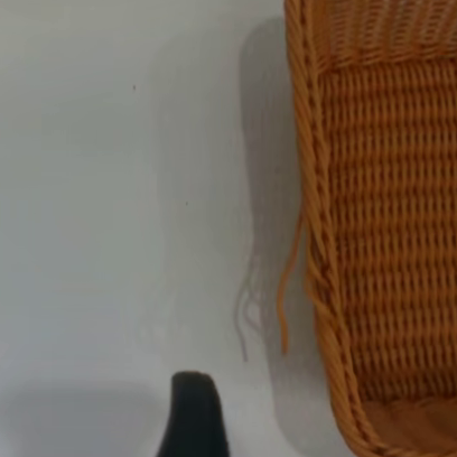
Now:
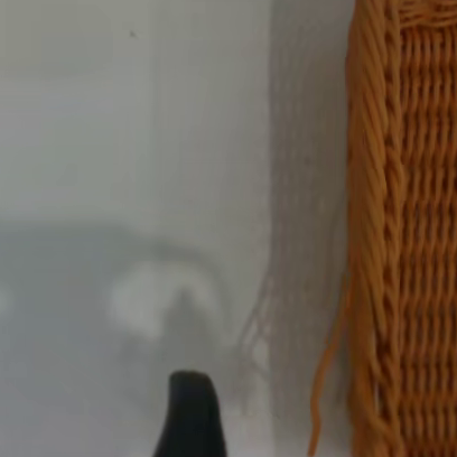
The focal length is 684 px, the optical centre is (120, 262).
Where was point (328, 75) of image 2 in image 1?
[285, 109]
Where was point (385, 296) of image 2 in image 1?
[323, 230]
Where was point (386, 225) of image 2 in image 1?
[318, 182]
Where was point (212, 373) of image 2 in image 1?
[217, 331]
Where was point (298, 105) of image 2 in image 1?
[265, 132]
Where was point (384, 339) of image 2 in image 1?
[325, 260]
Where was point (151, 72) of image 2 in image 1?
[154, 117]
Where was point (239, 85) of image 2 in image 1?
[219, 121]
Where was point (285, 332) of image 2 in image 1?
[271, 296]
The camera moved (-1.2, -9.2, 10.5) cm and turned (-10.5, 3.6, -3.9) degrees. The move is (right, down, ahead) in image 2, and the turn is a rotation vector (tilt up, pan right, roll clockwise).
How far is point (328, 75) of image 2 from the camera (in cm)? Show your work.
Same point in image 1: (285, 109)
Lens distortion: small
Corrected for the turn = (285, 109) rotated by (10.5, -3.6, 3.9) degrees = (263, -16)
Parallax in y = -16 - 75 = -91 px
Pixels from centre = -16 - 262 = -278 px
Depth = (focal length * move down - pixels from centre * move ahead) / parallax = (684 * (-9.2) - (-278) * 10.5) / (-91) = (-6292.8 - (-2919)) / (-91) = -3373.8 / (-91) = 37.1 cm
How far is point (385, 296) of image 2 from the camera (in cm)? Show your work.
Same point in image 1: (323, 230)
Lens distortion: small
Corrected for the turn = (323, 230) rotated by (10.5, -3.6, 3.9) degrees = (287, 116)
Parallax in y = 116 - 296 = -180 px
Pixels from centre = 116 - 262 = -146 px
Depth = (focal length * move down - pixels from centre * move ahead) / parallax = (684 * (-9.2) - (-146) * 10.5) / (-180) = (-6292.8 - (-1533)) / (-180) = -4759.8 / (-180) = 26.4 cm
